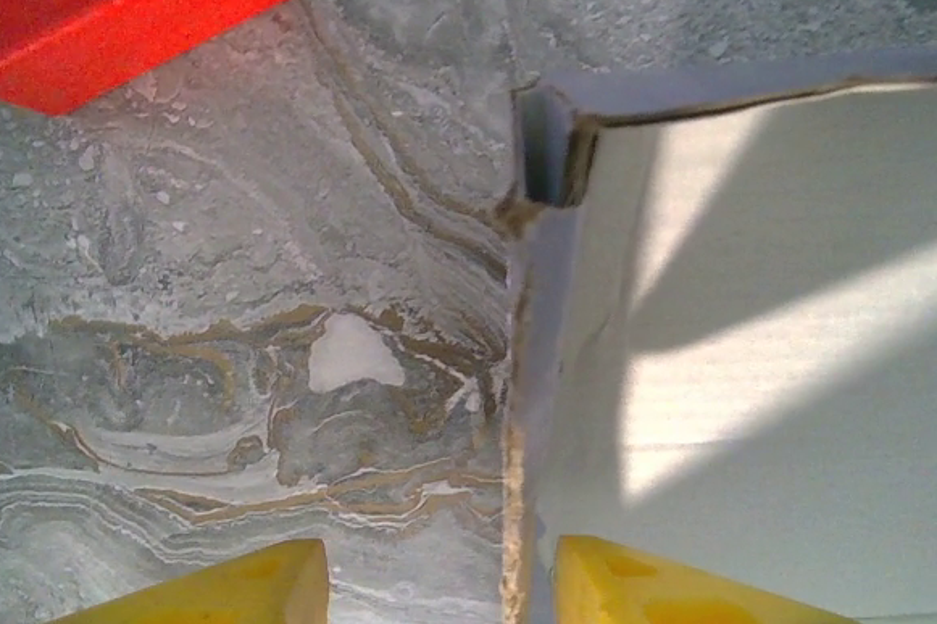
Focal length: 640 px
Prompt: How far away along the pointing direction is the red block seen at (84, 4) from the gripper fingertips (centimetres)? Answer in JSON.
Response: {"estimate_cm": 4.9}

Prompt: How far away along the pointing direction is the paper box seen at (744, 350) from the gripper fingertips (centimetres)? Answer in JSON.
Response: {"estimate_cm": 5.4}

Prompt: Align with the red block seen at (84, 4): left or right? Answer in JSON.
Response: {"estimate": "left"}

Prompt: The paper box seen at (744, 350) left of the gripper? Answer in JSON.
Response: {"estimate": false}

